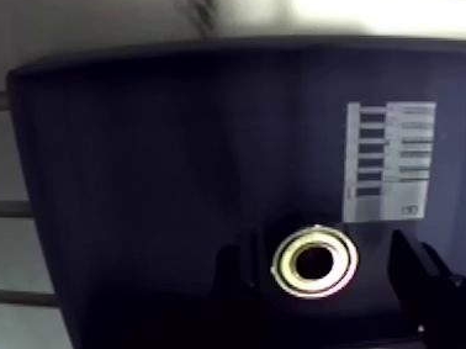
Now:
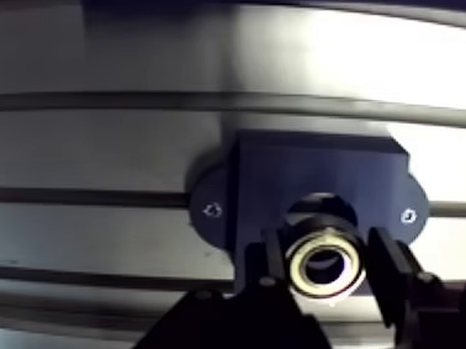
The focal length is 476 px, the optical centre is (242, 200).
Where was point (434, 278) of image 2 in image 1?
on the gripper
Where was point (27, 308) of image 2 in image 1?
out of view
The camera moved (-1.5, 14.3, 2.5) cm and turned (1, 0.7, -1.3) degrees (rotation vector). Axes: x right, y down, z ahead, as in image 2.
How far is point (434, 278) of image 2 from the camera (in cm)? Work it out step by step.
In image 1: it moves with the camera, so can't triangulate
Depth: about 13.5 cm
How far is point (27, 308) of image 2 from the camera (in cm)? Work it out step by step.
In image 1: out of view, so can't triangulate
Depth: about 25.9 cm
